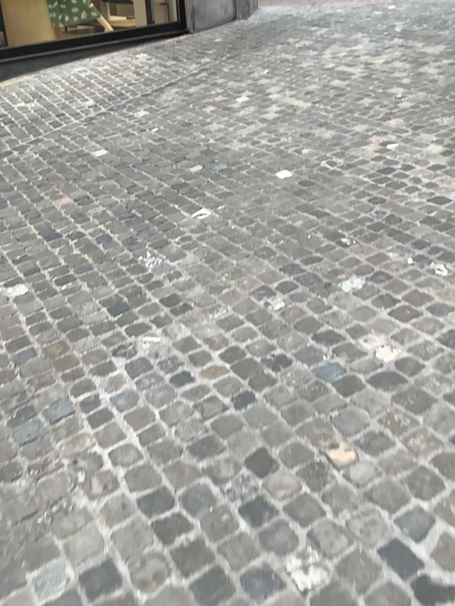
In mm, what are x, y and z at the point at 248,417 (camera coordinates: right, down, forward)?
(66, 354, 2089)

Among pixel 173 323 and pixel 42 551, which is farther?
pixel 173 323

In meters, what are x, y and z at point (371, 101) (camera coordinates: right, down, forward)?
(1.03, -1.45, 4.71)

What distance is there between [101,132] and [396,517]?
3.92m

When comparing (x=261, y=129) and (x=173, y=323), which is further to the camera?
(x=261, y=129)

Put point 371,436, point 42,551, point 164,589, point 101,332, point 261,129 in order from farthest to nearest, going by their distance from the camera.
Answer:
1. point 261,129
2. point 101,332
3. point 371,436
4. point 42,551
5. point 164,589

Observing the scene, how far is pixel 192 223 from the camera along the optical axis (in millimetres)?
3359

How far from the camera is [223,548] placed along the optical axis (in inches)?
66.6

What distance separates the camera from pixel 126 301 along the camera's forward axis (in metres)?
2.79

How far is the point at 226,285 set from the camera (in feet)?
9.13

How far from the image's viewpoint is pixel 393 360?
2221 mm

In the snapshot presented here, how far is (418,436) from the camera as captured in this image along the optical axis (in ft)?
6.30

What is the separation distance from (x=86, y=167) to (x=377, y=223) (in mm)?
2096

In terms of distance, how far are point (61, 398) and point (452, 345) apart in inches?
52.8

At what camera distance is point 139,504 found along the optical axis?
6.07 ft

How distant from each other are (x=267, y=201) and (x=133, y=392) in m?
1.55

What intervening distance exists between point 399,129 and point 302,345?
2318mm

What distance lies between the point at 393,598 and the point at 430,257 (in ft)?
5.13

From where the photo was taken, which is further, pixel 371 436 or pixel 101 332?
pixel 101 332

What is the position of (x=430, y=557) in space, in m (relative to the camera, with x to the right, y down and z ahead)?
(0.47, 0.59, 1.59)

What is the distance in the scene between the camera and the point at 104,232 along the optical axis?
134 inches

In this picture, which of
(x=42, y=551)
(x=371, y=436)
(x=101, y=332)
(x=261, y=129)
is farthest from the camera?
(x=261, y=129)

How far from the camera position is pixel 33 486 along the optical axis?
1.96 metres
